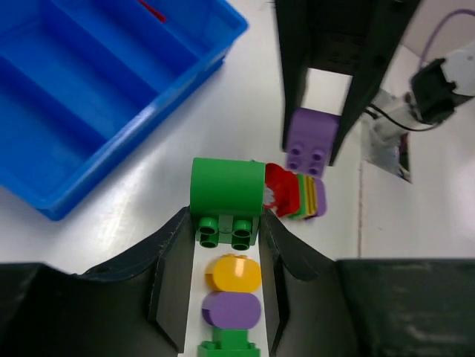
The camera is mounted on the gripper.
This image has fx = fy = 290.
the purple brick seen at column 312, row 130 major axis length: 4.9 centimetres
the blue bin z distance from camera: 36.6 centimetres
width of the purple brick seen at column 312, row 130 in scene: 3.3 centimetres
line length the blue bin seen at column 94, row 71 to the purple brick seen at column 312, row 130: 30.1 centimetres
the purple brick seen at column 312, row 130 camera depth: 21.1 centimetres
